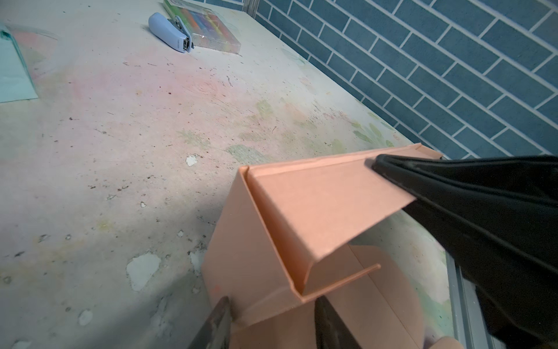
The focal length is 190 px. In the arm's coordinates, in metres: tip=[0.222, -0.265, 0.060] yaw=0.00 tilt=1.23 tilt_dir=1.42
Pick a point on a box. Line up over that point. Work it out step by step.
Box: at (264, 218)
Where the gripper would land: (269, 304)
Gap right in the image ≈ -0.021 m
Gap up in the image ≈ 0.013 m
Image right, in the arm's axes = (cos(yaw), sin(yaw)) = (cos(0.00), sin(0.00)) = (1.000, 0.000)
Image up, in the arm's axes = (-sin(yaw), cos(yaw)) = (0.000, 1.000)
Move = gap right · image right + gap up · image up = -0.021 · (1.000, 0.000) + 0.013 · (0.000, 1.000) = (-0.021, 0.013) m
Goal = tip + move = (0.222, -0.265) + (-0.021, 0.013) = (0.201, -0.252) m
Length of the move = √((-0.021)² + 0.013²) = 0.025 m
Already lined up (within 0.02 m)? 0.025 ≥ 0.02, so no
